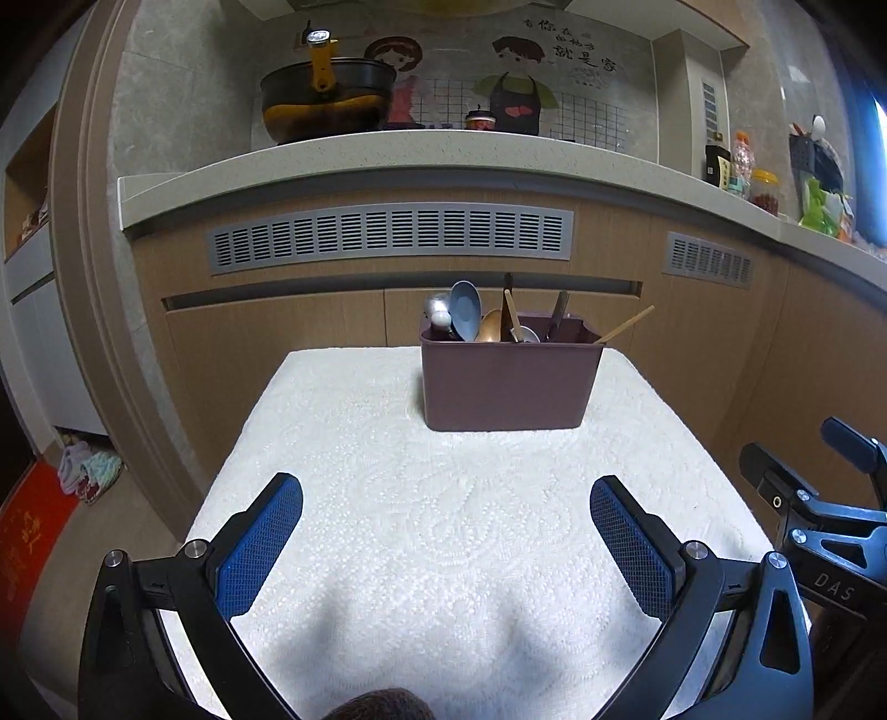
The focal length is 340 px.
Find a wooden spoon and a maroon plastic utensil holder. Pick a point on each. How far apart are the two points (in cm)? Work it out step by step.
Wooden spoon: pixel (617, 331), depth ≈ 29.6 cm
Maroon plastic utensil holder: pixel (475, 386), depth ≈ 32.2 cm
Gap in the image plane ≈ 14.6 cm
Depth gap = 32.2 - 29.6 = 2.6 cm
Straight-line distance = √(gap in the image plane² + depth gap²) = √(14.6² + 2.6²) = 14.8 cm
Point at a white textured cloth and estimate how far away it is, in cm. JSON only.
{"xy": [444, 566], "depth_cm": 21.6}
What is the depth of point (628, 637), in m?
0.150
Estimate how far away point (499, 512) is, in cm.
26.0
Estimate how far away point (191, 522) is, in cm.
59.0
